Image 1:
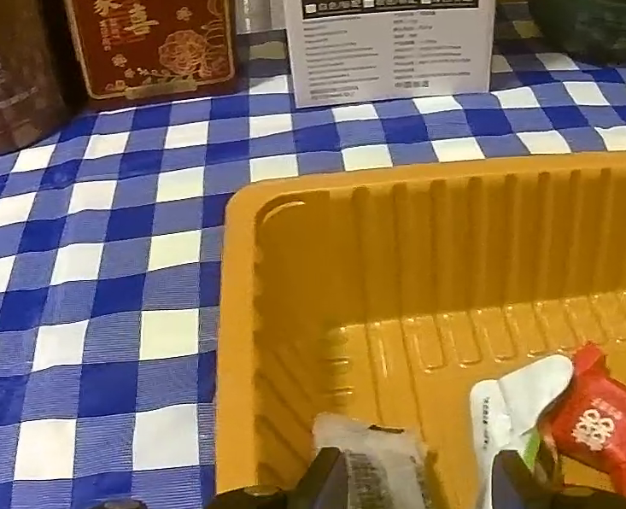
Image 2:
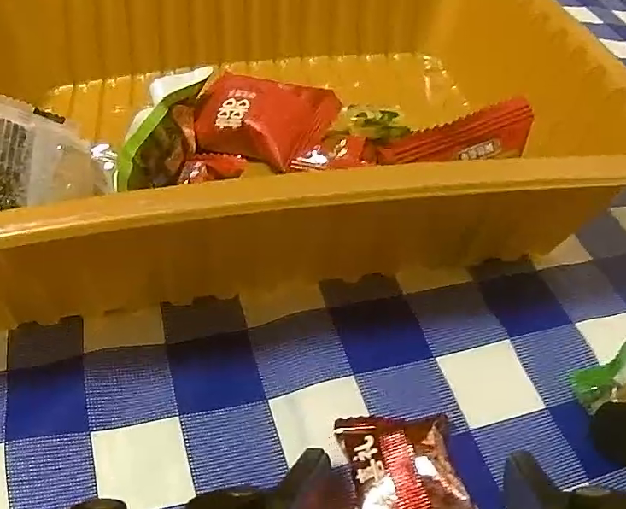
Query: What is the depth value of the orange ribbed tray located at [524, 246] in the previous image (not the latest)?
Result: 10.5 inches
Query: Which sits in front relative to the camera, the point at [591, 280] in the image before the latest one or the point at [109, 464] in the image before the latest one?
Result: The point at [109, 464] in the image before the latest one
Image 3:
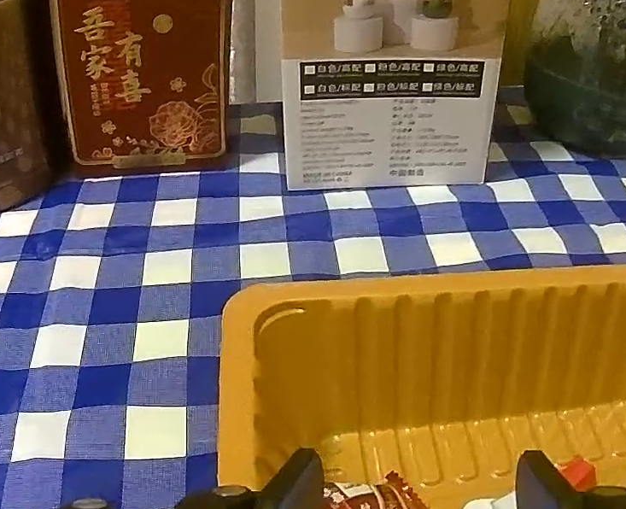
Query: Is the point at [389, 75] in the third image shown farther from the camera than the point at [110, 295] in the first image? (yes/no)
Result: Yes
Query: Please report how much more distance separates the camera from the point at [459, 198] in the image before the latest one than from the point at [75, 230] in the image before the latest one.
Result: 1.6 inches
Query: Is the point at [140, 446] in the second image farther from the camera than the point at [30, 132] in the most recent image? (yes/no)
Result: No
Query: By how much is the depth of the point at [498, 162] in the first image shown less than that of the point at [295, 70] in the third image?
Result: 4.3 inches
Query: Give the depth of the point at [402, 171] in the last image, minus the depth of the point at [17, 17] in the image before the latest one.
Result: 5.3 inches
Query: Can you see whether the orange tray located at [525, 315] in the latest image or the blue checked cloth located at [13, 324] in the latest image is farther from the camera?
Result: The blue checked cloth
